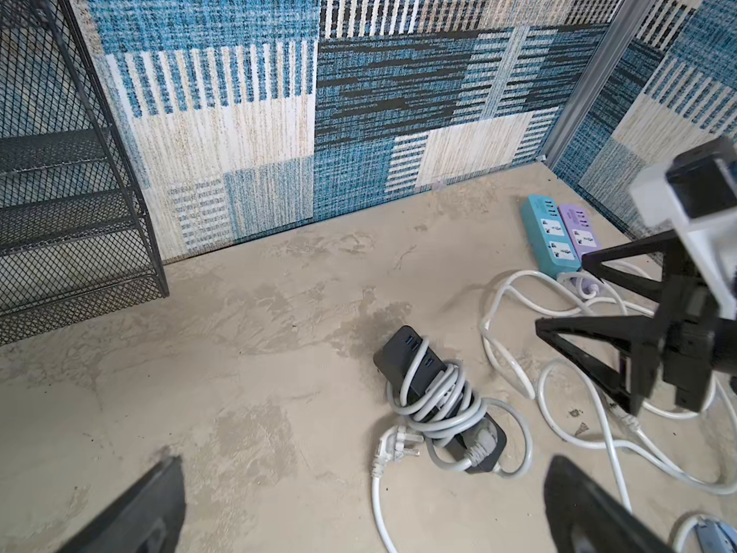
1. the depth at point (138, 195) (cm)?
That's 37.5 centimetres.
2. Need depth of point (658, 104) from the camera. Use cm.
Approximately 61.3 centimetres.
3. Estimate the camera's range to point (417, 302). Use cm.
Roughly 51.8 centimetres from the viewpoint.
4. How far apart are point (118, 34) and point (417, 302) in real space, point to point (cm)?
Approximately 42.0 centimetres.
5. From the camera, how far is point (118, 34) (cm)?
Point (118, 34) sits about 30.3 centimetres away.
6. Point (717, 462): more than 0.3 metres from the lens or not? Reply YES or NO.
YES
